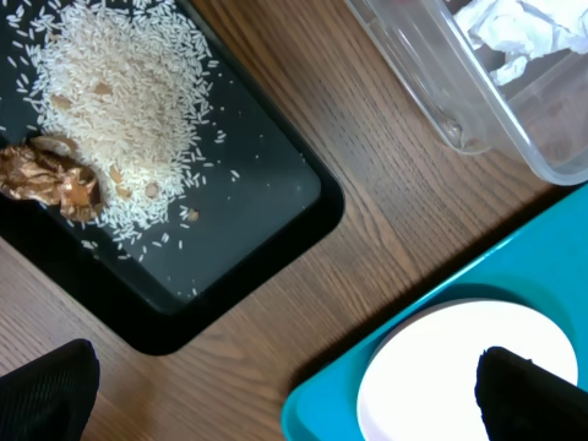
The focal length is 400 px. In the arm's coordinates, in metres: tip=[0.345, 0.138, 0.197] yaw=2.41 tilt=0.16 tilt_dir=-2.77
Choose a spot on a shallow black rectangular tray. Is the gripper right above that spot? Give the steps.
Shallow black rectangular tray: pixel (262, 210)
Going straight down, the gripper lands at: (269, 182)
Error right in the image: about -0.005 m
Error up in the image: about -0.021 m
Image right, in the arm's axes = (cos(yaw), sin(yaw)) = (cos(2.41), sin(2.41)) = (-0.744, 0.668)
Image up, in the arm's axes = (-sin(yaw), cos(yaw)) = (-0.668, -0.744)
Move = error right * image right + error up * image up = -0.005 * (-0.744, 0.668) + (-0.021) * (-0.668, -0.744) = (0.018, 0.012) m
Target = tip + move = (0.345, 0.138) + (0.018, 0.012) = (0.363, 0.150) m
Distance to move = sqrt(0.018^2 + 0.012^2) = 0.022 m
Lined up (within 0.02 m)? 0.022 >= 0.02, so no
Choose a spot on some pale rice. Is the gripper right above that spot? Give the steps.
Pale rice: pixel (123, 99)
Going straight down, the gripper lands at: (269, 182)
Error right in the image: about -0.095 m
Error up in the image: about 0.057 m
Image right, in the arm's axes = (cos(yaw), sin(yaw)) = (cos(2.41), sin(2.41)) = (-0.744, 0.668)
Image up, in the arm's axes = (-sin(yaw), cos(yaw)) = (-0.668, -0.744)
Move = error right * image right + error up * image up = -0.095 * (-0.744, 0.668) + 0.057 * (-0.668, -0.744) = (0.033, -0.106) m
Target = tip + move = (0.345, 0.138) + (0.033, -0.106) = (0.378, 0.032) m
Distance to move = sqrt(0.033^2 + (-0.106)^2) = 0.111 m
Lined up (within 0.02 m)? 0.111 >= 0.02, so no
